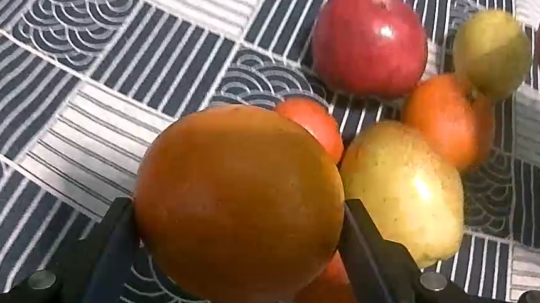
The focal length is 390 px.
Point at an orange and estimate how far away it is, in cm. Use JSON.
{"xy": [238, 194], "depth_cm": 9.5}
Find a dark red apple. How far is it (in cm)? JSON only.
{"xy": [368, 44], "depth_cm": 20.2}
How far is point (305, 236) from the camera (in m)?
0.097
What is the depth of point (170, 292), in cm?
17.7
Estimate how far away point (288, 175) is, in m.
0.098
